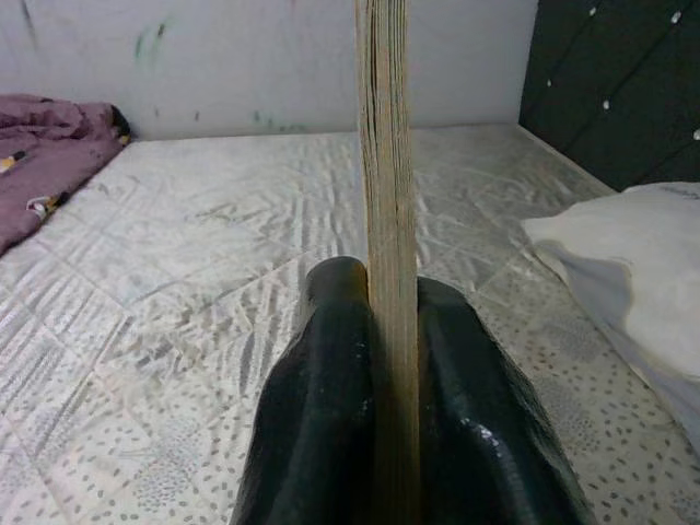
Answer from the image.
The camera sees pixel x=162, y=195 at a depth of 1.06 m.
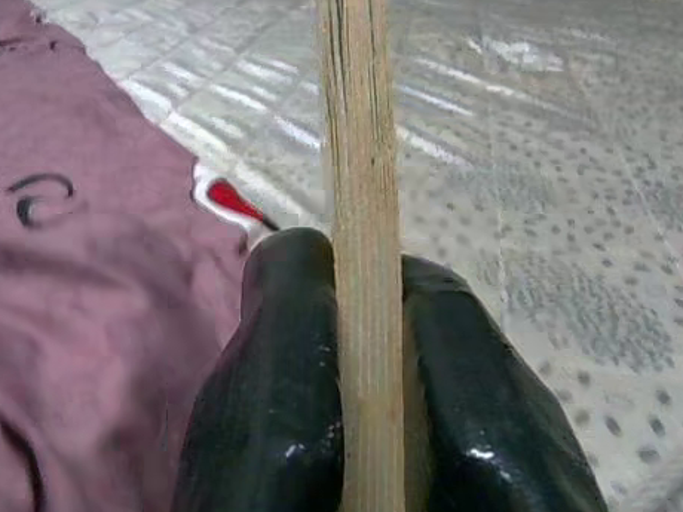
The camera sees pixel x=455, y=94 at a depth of 0.59 m.
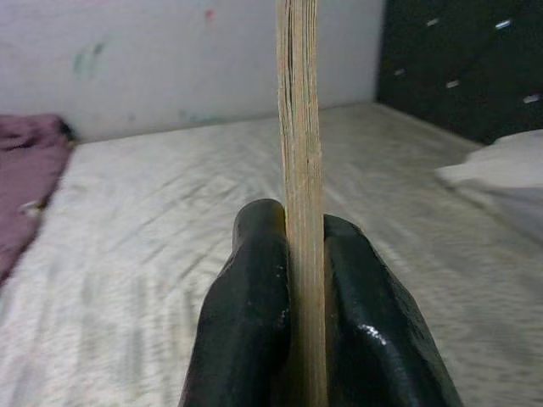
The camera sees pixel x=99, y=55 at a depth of 1.17 m.
